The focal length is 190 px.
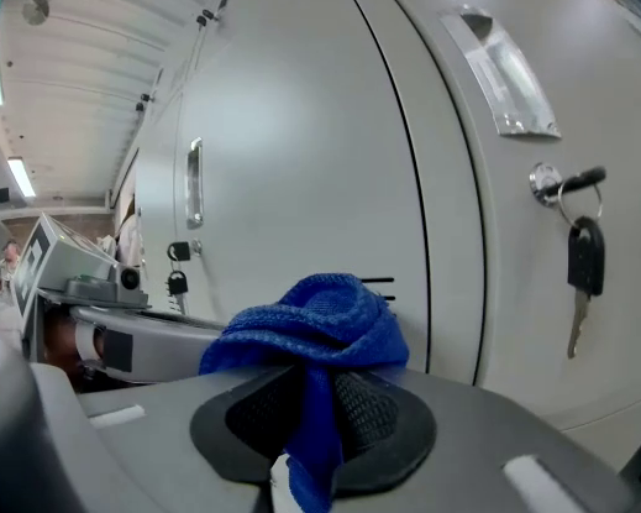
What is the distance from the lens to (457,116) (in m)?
0.075

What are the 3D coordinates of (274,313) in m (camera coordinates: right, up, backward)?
(-0.022, -0.027, -0.085)

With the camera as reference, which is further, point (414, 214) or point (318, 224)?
point (318, 224)

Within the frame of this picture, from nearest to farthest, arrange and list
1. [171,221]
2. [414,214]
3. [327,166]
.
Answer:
[414,214] < [327,166] < [171,221]

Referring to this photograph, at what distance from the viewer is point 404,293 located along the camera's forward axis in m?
0.100

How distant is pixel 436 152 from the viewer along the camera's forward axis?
8.4 cm

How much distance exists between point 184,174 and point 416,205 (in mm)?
269

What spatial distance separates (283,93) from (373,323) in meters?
0.181

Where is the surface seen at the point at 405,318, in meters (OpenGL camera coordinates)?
(0.050, -0.036, -0.100)

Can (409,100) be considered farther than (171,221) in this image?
No

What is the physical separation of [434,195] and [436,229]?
0.018 metres

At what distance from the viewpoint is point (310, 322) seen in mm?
80

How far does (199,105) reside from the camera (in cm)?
18.3

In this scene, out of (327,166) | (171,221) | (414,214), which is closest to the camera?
(414,214)

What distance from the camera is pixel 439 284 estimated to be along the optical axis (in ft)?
0.298

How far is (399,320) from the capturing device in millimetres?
102

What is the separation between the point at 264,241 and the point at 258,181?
5.0 cm

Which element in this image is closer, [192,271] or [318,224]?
[318,224]

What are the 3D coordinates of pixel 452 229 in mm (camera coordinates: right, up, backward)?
(69, 14, -85)

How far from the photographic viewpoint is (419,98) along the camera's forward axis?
8.2 centimetres

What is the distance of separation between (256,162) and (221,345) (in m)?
0.137

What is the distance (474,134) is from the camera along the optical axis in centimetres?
7.2

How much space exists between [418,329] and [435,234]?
0.055 meters
